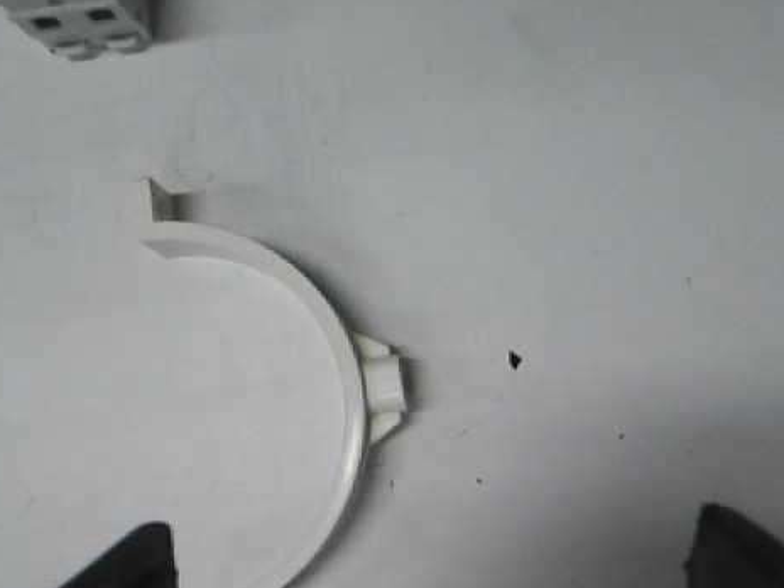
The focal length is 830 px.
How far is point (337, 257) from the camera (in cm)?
27.7
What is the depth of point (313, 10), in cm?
28.9
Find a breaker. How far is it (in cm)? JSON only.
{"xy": [85, 12], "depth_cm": 26.5}
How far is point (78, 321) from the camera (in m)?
0.28
